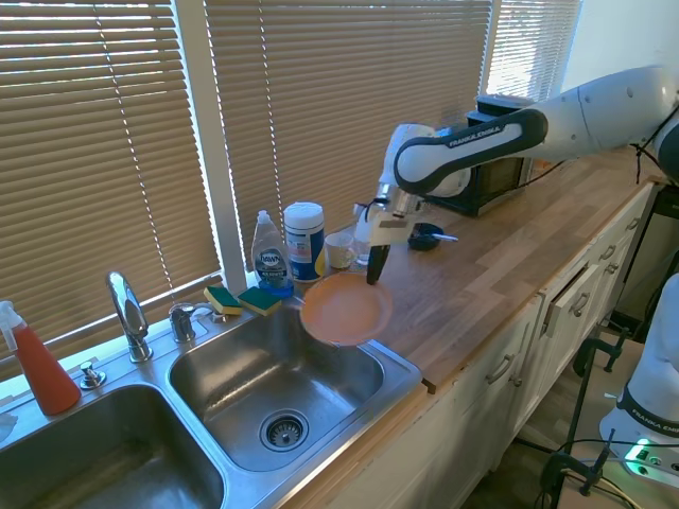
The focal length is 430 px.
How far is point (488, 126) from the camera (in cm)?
68.5
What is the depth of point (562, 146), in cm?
66.7
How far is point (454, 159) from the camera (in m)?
0.71
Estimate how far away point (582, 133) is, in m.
0.65
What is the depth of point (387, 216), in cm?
88.0
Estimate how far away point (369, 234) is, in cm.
84.8
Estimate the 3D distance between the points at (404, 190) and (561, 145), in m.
0.26
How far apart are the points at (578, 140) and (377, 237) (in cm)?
38.9
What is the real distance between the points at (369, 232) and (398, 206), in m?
0.09
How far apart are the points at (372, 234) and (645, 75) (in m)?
0.49
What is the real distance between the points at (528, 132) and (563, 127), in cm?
5.2
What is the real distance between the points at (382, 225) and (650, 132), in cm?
46.4
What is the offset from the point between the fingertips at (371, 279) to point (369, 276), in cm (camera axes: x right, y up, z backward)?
-0.5, 0.8, 0.7
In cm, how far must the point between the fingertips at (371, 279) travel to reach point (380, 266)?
3.7
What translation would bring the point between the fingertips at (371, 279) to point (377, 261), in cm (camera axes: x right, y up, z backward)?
0.9, 4.1, 2.9
